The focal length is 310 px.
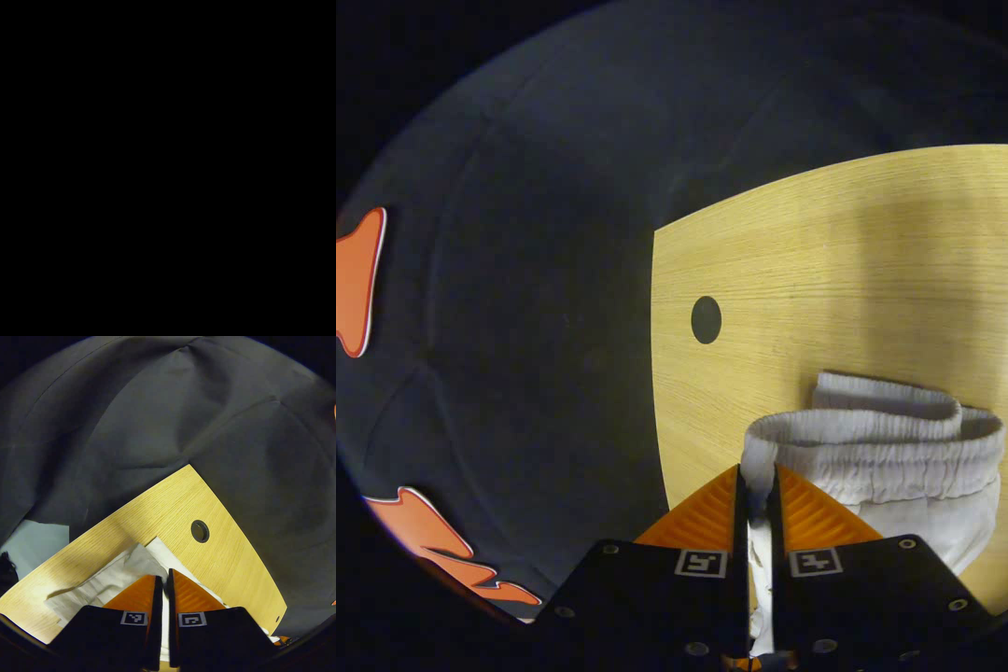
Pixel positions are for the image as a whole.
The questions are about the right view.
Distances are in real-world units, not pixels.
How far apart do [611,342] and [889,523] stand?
1.176 feet

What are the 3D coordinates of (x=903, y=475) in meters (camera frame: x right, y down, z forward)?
(0.115, 0.085, 0.104)

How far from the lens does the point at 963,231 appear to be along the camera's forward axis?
0.103m

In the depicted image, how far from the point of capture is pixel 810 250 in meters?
0.208

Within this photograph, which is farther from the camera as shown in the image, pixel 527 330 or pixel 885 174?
pixel 527 330

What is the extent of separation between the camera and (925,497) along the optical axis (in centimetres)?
9.4

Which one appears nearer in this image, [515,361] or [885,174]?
[885,174]

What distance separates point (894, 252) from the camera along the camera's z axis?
5.83 inches

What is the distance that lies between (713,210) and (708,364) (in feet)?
0.663

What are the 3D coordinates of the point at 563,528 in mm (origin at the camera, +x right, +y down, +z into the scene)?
(-166, 275, 296)

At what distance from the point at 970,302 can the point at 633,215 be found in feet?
1.328

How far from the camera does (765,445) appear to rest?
0.132 m

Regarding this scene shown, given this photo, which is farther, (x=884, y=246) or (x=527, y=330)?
(x=527, y=330)

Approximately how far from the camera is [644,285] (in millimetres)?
427

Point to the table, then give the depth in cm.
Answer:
(898,261), 14.6 cm

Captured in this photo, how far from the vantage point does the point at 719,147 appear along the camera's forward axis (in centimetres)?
36.0

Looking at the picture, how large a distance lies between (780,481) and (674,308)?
0.294m

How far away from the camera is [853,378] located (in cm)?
16.9

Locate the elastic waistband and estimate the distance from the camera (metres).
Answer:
(888,447), 0.116 metres
